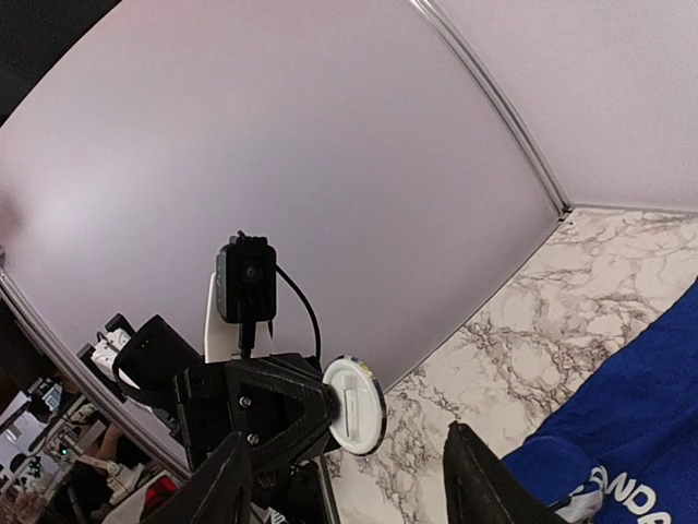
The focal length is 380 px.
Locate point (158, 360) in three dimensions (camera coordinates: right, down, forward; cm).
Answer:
(-13.7, 7.6, 25.5)

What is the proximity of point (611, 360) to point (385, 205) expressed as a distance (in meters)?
0.471

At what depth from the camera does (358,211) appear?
27.18 inches

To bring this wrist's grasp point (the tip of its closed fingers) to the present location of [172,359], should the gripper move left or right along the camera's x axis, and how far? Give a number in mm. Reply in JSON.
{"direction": "left", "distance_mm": 129}

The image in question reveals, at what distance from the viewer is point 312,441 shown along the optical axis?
0.167 metres

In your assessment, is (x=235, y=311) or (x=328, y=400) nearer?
(x=328, y=400)

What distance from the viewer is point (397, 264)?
718 mm

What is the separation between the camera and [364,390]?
0.139 metres

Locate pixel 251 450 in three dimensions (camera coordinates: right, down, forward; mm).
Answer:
(-48, 103, 182)

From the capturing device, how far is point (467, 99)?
2.305 ft

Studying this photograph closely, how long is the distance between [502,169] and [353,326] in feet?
1.482

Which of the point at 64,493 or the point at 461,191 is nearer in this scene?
the point at 461,191

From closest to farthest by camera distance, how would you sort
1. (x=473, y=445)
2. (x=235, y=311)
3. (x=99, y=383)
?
1. (x=473, y=445)
2. (x=235, y=311)
3. (x=99, y=383)

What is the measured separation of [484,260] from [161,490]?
0.843m

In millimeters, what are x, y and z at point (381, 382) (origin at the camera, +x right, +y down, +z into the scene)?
(84, 249, 736)

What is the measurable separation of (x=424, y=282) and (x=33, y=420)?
12.038 feet

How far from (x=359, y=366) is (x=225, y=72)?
2.117ft

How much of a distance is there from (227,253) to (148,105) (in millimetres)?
546

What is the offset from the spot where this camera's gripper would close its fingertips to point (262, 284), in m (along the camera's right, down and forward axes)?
(-0.051, -0.036, 0.142)

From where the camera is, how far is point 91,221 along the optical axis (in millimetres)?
601

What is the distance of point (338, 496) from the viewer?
50.7 centimetres

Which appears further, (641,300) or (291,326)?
(291,326)

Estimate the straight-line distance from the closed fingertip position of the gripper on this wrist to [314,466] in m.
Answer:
0.581

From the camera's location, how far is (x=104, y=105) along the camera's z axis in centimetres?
57.6

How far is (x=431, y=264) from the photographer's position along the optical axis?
0.731m

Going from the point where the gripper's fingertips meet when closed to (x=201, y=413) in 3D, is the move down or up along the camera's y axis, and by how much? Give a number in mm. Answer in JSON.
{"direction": "down", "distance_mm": 37}

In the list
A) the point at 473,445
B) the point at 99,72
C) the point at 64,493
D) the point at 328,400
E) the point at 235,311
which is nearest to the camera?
the point at 473,445
